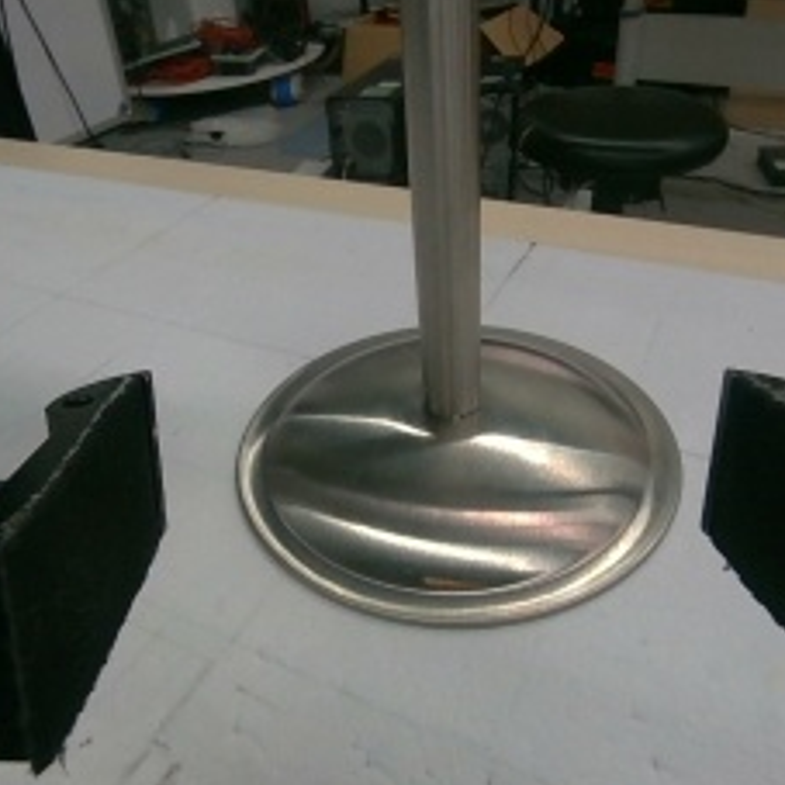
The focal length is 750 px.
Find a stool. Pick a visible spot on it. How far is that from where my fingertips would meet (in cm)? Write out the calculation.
Where the fingertips would meet: pixel (415, 430), depth ≈ 11.2 cm
Stool: pixel (627, 136), depth ≈ 106.6 cm
Forward = object depth − fingertip depth = 106.6 − 11.2 = 95.4 cm
Right of the fingertips ≈ 37.8 cm
Down from the fingertips ≈ -36.1 cm
Distance = √(forward² + right² + down²) = √(95.4² + 37.8² + (-36.1)²) = 108.8 cm
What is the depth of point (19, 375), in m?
0.320
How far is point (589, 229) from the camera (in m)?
0.388
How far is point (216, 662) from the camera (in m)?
0.198
